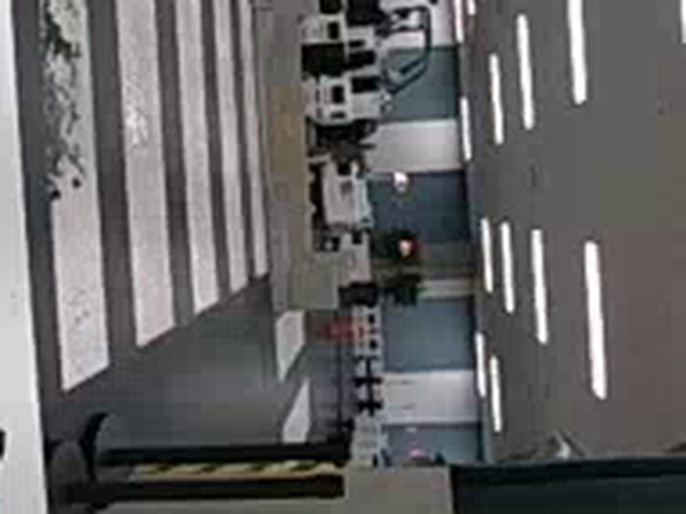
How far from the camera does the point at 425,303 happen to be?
1208.9cm

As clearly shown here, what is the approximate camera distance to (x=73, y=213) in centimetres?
261.7

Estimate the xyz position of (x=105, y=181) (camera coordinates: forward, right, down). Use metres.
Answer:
(2.940, -0.917, -0.292)

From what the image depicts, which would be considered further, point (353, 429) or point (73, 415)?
point (353, 429)

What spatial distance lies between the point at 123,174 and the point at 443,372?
9.435 m

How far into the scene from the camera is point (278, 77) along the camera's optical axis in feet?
24.159

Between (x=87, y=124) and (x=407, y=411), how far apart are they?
1002.5cm

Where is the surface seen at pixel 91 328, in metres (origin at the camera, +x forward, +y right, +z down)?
(2.733, -0.894, 0.253)

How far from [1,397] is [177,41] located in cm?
365.2

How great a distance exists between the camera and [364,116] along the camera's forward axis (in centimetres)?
1004.9

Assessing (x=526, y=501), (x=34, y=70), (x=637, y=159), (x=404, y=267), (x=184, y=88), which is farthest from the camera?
(x=404, y=267)

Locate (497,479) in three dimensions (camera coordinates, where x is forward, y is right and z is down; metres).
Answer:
(1.640, 0.308, 0.448)

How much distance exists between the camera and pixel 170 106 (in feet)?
12.679

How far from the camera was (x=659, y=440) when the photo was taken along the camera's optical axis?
5176 mm

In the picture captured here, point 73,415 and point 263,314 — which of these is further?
point 263,314

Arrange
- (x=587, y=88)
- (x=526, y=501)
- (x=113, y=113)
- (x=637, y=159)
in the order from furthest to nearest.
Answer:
(x=587, y=88), (x=637, y=159), (x=113, y=113), (x=526, y=501)

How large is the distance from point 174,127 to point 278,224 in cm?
310.6

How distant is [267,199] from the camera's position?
22.345 ft

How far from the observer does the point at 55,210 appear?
2463 mm

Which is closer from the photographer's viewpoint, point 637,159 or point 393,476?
point 393,476

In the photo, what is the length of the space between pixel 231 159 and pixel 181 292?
1.625m

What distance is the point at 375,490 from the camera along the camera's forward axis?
2.897 meters

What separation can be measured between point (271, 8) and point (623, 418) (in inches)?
170.08
